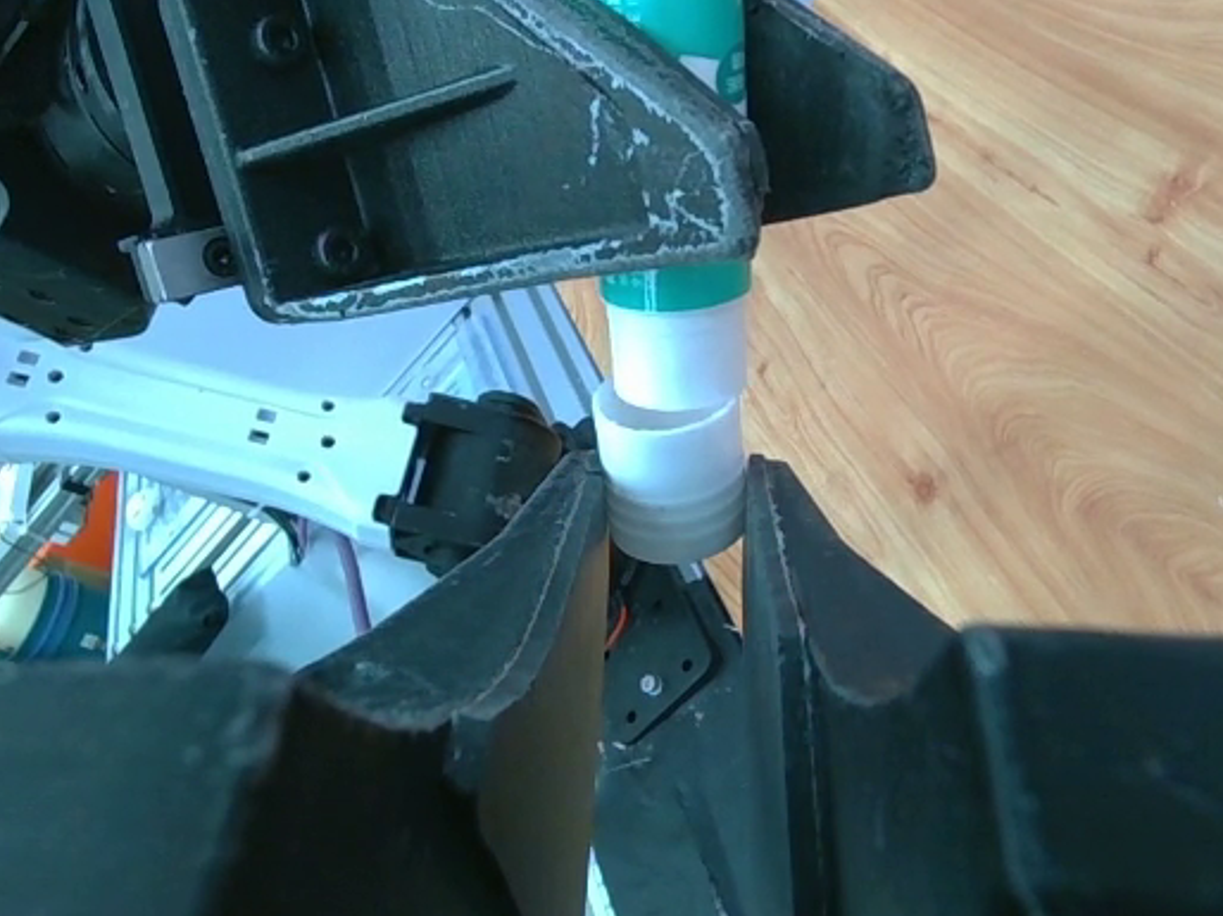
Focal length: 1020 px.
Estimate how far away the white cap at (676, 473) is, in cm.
13.3
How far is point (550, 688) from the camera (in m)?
0.078
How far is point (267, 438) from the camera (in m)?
0.456
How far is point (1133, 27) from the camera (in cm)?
50.2
